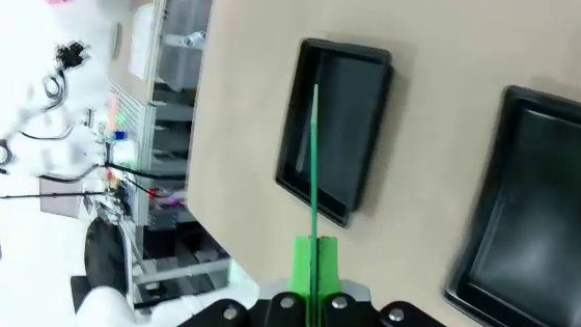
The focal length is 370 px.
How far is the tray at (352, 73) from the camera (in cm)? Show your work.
Actual size ~ 18.4 cm
Opposite edges: (318, 196), (349, 45)
Size in the image = sqrt((349 - 318)**2 + (196 - 45)**2) = 154 px
Distance = focal length * actual size / size in the image = 370 * 18.4 / 154 = 44.2 cm
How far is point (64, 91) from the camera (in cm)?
146.2
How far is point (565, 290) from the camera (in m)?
0.237
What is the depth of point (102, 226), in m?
1.670
